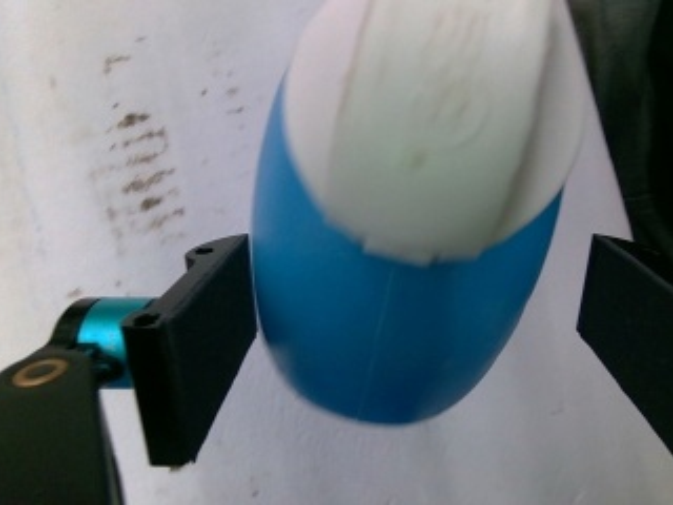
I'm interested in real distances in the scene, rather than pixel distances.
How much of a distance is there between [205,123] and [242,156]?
27mm

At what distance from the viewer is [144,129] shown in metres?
0.250

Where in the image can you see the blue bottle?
(396,325)

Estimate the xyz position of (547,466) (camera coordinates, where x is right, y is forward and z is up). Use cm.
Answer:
(10.8, 22.3, -10.9)

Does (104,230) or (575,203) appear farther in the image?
(104,230)

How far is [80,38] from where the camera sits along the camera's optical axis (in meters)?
0.255

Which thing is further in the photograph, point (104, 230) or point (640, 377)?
point (104, 230)

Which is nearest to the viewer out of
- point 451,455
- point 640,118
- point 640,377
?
point 640,377

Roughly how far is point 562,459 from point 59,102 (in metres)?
0.322

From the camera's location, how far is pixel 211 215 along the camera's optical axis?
245 millimetres

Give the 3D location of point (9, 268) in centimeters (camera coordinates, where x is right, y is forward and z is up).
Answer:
(-16.9, 25.3, -0.8)

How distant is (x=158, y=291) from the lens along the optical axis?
0.804 ft

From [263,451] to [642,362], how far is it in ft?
0.645

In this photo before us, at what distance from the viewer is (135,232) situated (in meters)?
0.248

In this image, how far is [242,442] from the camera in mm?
237

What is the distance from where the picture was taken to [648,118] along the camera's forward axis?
1.039 feet

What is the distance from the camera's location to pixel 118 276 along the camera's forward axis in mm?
247

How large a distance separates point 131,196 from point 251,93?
0.271ft
